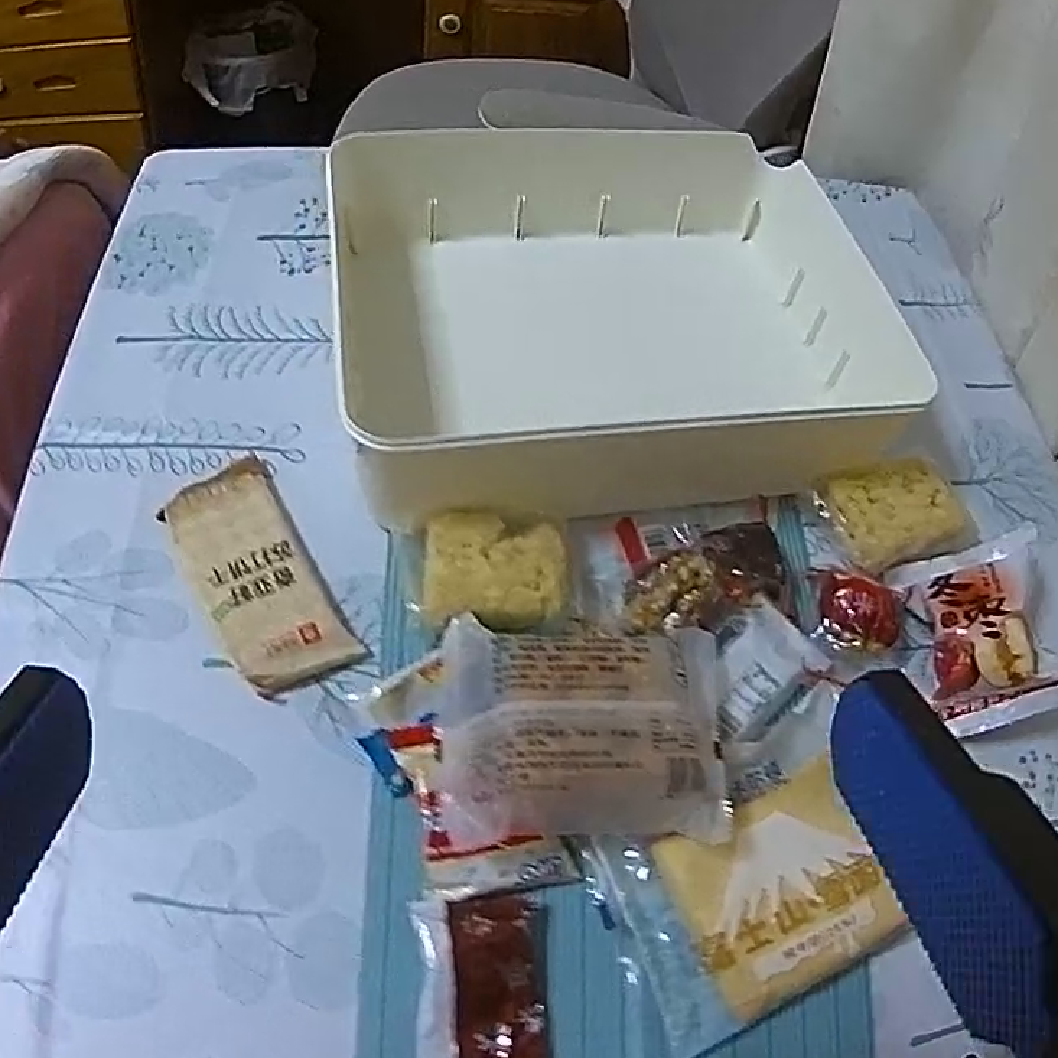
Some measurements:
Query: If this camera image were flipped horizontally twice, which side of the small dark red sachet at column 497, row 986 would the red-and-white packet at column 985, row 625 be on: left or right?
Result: right
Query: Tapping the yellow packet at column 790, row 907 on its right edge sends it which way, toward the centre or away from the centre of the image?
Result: toward the centre
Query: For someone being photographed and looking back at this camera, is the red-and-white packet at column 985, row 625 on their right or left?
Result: left
